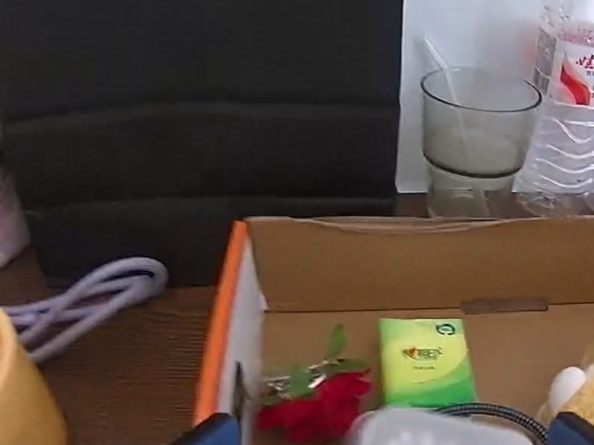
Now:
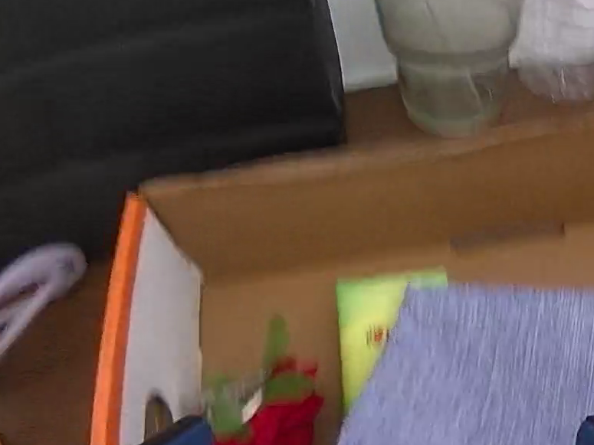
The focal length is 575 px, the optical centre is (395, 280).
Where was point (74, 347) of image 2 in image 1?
[142, 345]
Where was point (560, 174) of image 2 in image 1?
[549, 257]
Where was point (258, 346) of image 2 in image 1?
[309, 360]
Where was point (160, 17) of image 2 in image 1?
[288, 95]
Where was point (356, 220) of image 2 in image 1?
[398, 274]
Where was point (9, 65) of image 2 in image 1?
[157, 101]
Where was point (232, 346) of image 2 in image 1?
[287, 358]
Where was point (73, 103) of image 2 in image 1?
[198, 145]
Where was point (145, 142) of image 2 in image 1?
[244, 190]
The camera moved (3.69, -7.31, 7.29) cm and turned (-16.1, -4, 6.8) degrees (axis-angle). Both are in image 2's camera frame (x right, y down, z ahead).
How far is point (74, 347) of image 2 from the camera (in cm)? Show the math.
Match in image 1: (142, 345)
Lens distortion: too large to triangulate
Depth by eye ≈ 26.9 cm
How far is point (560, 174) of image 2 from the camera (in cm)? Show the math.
Match in image 1: (549, 257)
Lens distortion: too large to triangulate
Depth by eye ≈ 24.7 cm
